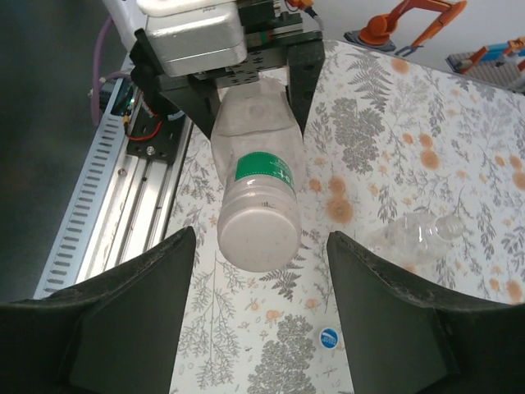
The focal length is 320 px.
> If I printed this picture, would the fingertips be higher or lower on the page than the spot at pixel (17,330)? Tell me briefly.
In the picture, the fingertips appear higher than the spot at pixel (17,330).
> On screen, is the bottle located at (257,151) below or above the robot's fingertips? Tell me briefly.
The bottle located at (257,151) appears above the robot's fingertips in the frame.
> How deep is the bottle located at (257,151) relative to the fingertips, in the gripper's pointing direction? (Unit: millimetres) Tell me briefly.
About 59 millimetres along the axis.
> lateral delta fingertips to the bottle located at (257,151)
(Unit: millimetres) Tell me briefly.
I'd say 2 millimetres to the left.
